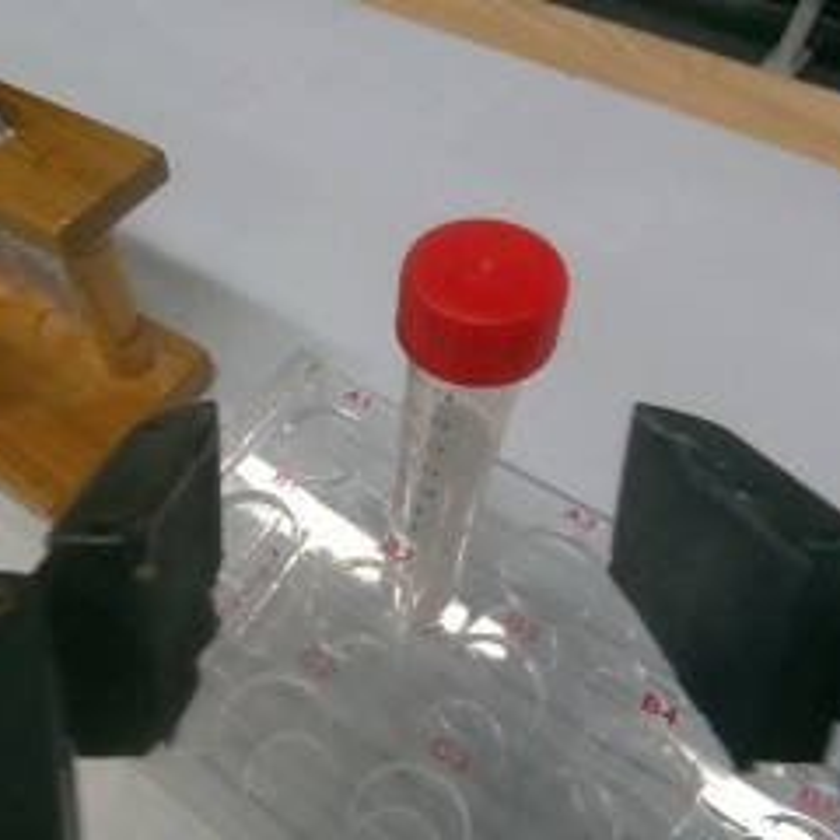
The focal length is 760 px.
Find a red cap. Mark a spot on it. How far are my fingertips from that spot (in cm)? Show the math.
Where the fingertips would meet: pixel (405, 463), depth ≈ 11.2 cm
Red cap: pixel (484, 285), depth ≈ 9.2 cm
Ahead = object depth - fingertip depth = 9.2 - 11.2 = -2.0 cm
Right of the fingertips ≈ 0.8 cm
Down from the fingertips ≈ -2.3 cm
Total distance = sqrt(ahead^2 + right^2 + down^2) = sqrt((-2.0)^2 + 0.8^2 + (-2.3)^2) = 3.2 cm
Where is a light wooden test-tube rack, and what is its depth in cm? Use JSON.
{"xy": [22, 383], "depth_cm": 22.6}
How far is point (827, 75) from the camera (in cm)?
147.1
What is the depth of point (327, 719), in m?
0.119
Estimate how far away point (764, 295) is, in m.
0.266
